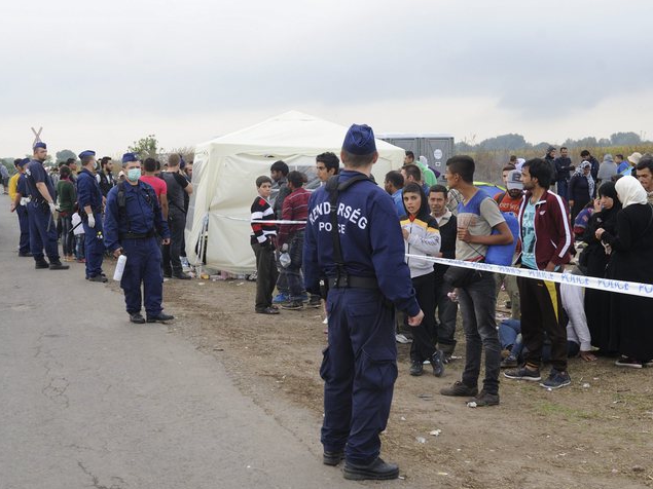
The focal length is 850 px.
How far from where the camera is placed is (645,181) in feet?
30.0

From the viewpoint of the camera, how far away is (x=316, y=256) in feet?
18.5

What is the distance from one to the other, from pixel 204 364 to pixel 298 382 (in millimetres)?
1161

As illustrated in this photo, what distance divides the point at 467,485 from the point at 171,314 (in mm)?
6691

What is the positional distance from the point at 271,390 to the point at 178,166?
8.51 m

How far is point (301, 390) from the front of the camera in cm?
732

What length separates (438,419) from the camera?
6.52 metres

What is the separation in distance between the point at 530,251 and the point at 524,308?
0.57 metres

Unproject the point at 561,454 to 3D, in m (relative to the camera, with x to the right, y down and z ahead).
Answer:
(1.60, 1.42, 5.77)

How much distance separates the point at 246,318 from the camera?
11091 mm

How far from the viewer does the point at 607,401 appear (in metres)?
7.27

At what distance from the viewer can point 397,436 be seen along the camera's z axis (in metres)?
6.05

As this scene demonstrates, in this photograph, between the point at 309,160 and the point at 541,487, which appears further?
the point at 309,160

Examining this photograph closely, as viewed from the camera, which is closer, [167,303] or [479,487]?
[479,487]

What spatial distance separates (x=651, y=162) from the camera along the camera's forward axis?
9041 mm

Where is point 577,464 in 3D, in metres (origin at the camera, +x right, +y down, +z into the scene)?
(1.64, 1.44, 5.57)

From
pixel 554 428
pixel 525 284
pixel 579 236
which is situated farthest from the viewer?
pixel 579 236

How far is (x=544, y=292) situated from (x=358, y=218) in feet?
10.2

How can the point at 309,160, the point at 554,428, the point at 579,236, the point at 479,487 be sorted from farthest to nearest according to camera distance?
1. the point at 309,160
2. the point at 579,236
3. the point at 554,428
4. the point at 479,487

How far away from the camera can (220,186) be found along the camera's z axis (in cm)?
1498

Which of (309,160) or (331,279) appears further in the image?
(309,160)

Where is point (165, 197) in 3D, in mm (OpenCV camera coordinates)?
(-2636, -763, 13936)

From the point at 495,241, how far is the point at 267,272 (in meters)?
5.05
